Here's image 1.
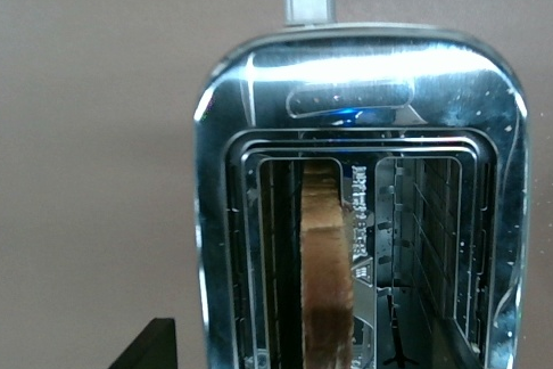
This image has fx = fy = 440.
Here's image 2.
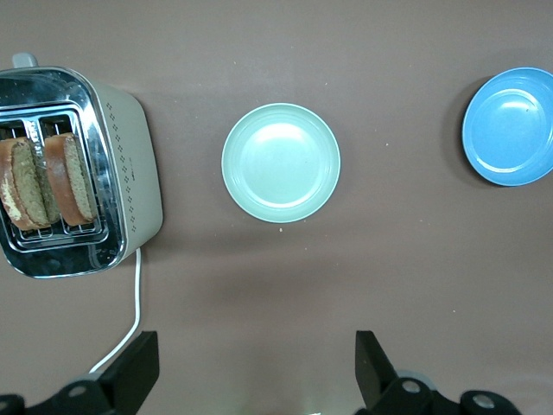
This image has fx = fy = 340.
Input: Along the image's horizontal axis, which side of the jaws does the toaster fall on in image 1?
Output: right
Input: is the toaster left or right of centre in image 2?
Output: left
